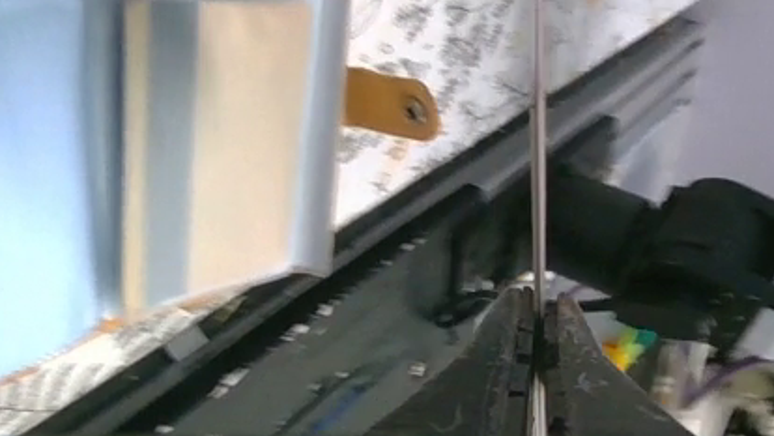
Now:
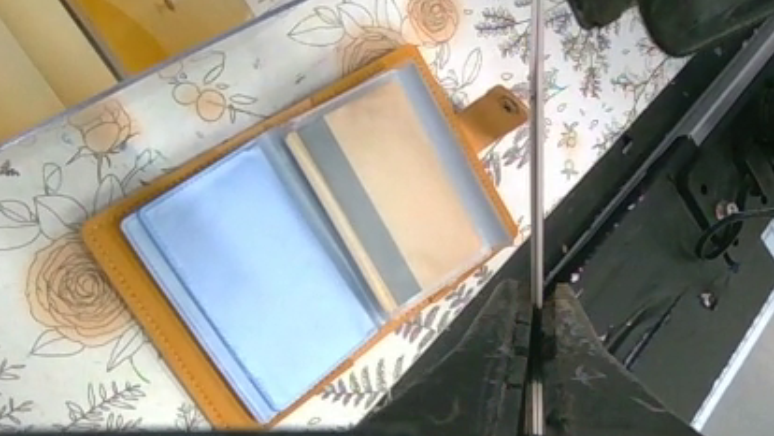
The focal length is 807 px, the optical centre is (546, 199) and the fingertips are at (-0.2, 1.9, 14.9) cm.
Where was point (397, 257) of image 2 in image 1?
[180, 237]
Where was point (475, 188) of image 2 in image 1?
[320, 179]
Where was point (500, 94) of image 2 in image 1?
[411, 90]
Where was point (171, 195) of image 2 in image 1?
out of view
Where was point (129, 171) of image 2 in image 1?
out of view
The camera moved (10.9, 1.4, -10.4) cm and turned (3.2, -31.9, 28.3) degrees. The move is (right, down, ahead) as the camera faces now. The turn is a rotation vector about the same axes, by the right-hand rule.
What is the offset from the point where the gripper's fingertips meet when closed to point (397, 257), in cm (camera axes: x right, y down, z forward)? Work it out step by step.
Same point in image 1: (180, 237)
Lens distortion: small
With the camera's turn undone = (180, 237) rotated by (-3.2, 31.9, -28.3) degrees = (702, 329)
Shift in x = 702 - 397 = 305 px
Pixels from centre = 702 - 546 = 156 px
Depth = (focal length * move right - pixels from centre * move ahead) / shift = (807 * 10.9 - 156 * (-10.4)) / 305 = (8796.3 - (-1622.4)) / 305 = 10418.7 / 305 = 34.2 cm
Right of the camera = (x - centre x) * depth / focal length = (397 - 546) * 34.2 / 807 = -6.3 cm
Down from the camera = (y - centre y) * depth / focal length = (257 - 199) * 34.2 / 807 = 2.5 cm
Offset = (right, down, depth) - fingertips = (-6.3, 2.5, 34.2) - (-0.2, 1.9, 14.9) = (-6.1, 0.6, 19.3) cm
If I closed now, would that point be between the fingertips? no
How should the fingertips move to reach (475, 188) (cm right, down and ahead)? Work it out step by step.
Same point in image 1: (320, 179)
Lens distortion: small
With the camera's turn undone = (320, 179) rotated by (-3.2, 31.9, -28.3) degrees = (792, 222)
Shift in x = 792 - 475 = 317 px
Pixels from centre = 792 - 546 = 246 px
Depth = (focal length * move right - pixels from centre * move ahead) / shift = (807 * 10.9 - 246 * (-10.4)) / 317 = (8796.3 - (-2558.4)) / 317 = 11354.7 / 317 = 35.8 cm
Right of the camera = (x - centre x) * depth / focal length = (475 - 546) * 35.8 / 807 = -3.1 cm
Down from the camera = (y - centre y) * depth / focal length = (188 - 199) * 35.8 / 807 = -0.5 cm
Offset = (right, down, depth) - fingertips = (-3.1, -0.5, 35.8) - (-0.2, 1.9, 14.9) = (-2.9, -2.4, 20.9) cm
If I closed now, would that point be between the fingertips? no
